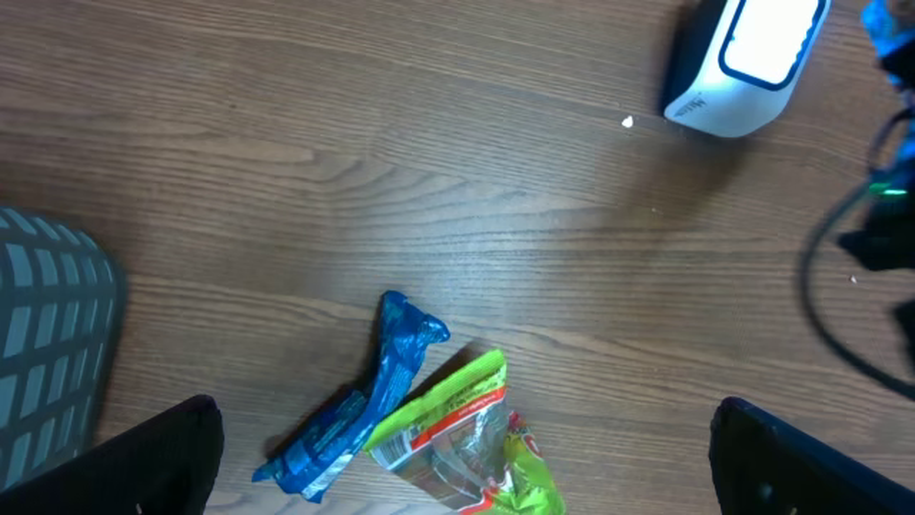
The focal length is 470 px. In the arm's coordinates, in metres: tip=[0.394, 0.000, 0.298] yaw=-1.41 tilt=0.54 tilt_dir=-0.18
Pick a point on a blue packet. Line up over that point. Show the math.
Blue packet: at (312, 459)
Spot straight below the gripper: (391, 318)
Offset right in the image ~ -0.057 m
Offset up in the image ~ -0.103 m
Image right, in the arm's axes = (cos(yaw), sin(yaw)) = (cos(-1.41), sin(-1.41)) = (0.160, -0.987)
Image up, in the arm's axes = (-sin(yaw), cos(yaw)) = (0.987, 0.160)
Move = offset right * image right + offset up * image up = -0.057 * (0.160, -0.987) + (-0.103) * (0.987, 0.160) = (-0.111, 0.040) m
Goal = tip + move = (0.394, 0.000) + (-0.111, 0.040) = (0.283, 0.040) m
Distance to move = sqrt((-0.111)**2 + 0.040**2) = 0.118 m
Lined up to begin with (within 0.02 m)? 0.118 >= 0.02, so no
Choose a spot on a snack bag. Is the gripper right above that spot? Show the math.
Snack bag: at (452, 442)
Spot straight below the gripper: (391, 318)
Offset right in the image ~ 0.045 m
Offset up in the image ~ -0.091 m
Image right, in the arm's axes = (cos(yaw), sin(yaw)) = (cos(-1.41), sin(-1.41)) = (0.160, -0.987)
Image up, in the arm's axes = (-sin(yaw), cos(yaw)) = (0.987, 0.160)
Move = offset right * image right + offset up * image up = 0.045 * (0.160, -0.987) + (-0.091) * (0.987, 0.160) = (-0.083, -0.059) m
Goal = tip + move = (0.394, 0.000) + (-0.083, -0.059) = (0.311, -0.059) m
Distance to move = sqrt((-0.083)**2 + (-0.059)**2) = 0.102 m
Lined up (within 0.02 m)? 0.102 >= 0.02, so no
